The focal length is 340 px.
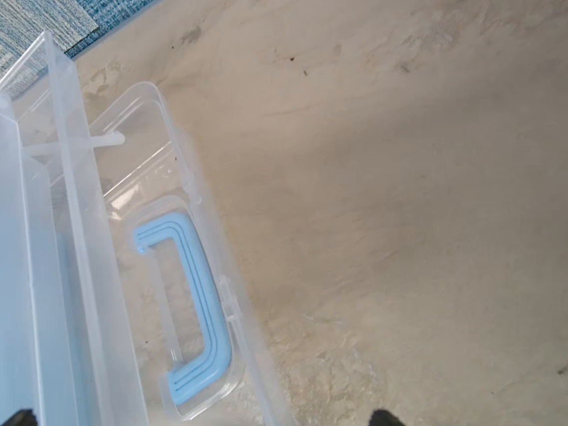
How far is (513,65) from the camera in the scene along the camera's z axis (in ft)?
0.725

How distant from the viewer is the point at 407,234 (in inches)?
8.21

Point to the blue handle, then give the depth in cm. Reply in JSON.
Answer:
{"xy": [191, 305], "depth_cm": 23.6}

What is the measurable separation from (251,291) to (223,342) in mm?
37

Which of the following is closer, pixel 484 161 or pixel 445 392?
pixel 445 392

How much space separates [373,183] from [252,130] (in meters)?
0.096

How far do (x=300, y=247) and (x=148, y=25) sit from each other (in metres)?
0.289

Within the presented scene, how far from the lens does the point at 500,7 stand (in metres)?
0.233

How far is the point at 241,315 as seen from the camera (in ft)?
0.730

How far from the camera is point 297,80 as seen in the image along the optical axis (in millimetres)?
265

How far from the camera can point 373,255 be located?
21.0cm

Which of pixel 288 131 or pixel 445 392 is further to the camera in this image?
pixel 288 131

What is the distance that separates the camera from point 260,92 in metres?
0.273

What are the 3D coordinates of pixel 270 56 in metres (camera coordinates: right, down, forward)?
(-0.014, -0.115, 0.281)

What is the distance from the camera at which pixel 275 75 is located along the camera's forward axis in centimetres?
27.3

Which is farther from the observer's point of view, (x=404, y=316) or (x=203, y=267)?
(x=203, y=267)

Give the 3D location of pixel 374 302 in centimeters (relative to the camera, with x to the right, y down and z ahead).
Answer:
(4.8, 4.7, 20.2)

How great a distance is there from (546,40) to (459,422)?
187mm
